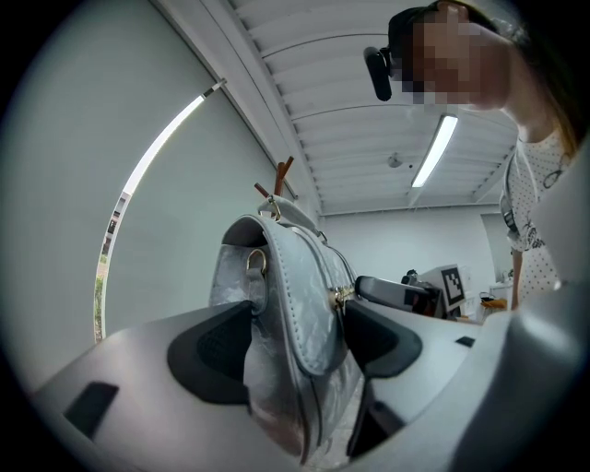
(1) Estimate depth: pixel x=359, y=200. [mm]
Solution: Approx. 2926 mm
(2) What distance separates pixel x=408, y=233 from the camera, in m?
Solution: Approx. 2.519 m
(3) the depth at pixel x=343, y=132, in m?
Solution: Approx. 1.476 m
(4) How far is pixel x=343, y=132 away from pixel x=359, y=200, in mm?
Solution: Approx. 1751 mm
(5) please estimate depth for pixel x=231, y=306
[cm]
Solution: Approx. 7.2 cm
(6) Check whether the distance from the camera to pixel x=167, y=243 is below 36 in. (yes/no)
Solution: Yes
